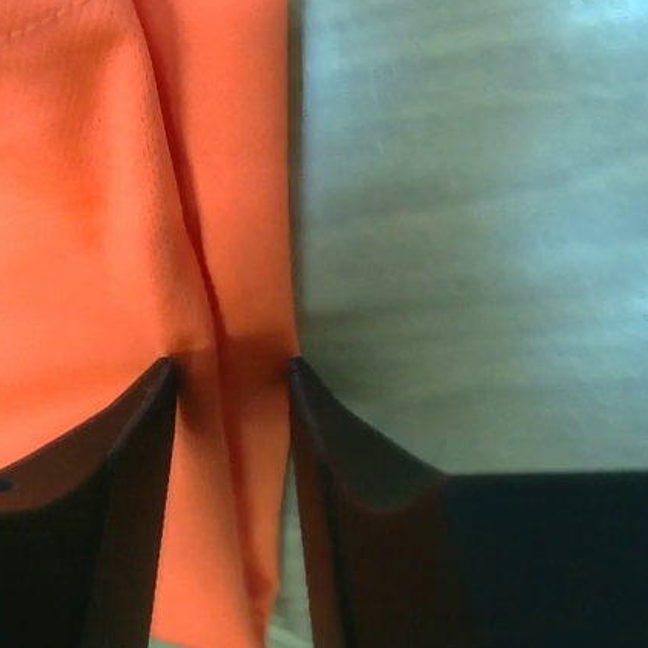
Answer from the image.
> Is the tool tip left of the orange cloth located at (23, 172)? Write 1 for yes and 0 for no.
0
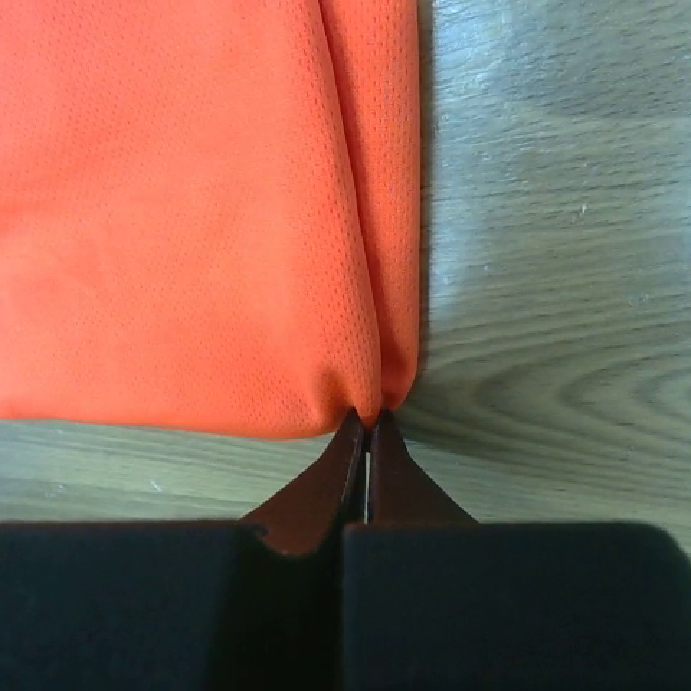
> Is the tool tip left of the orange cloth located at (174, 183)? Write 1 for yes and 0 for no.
0
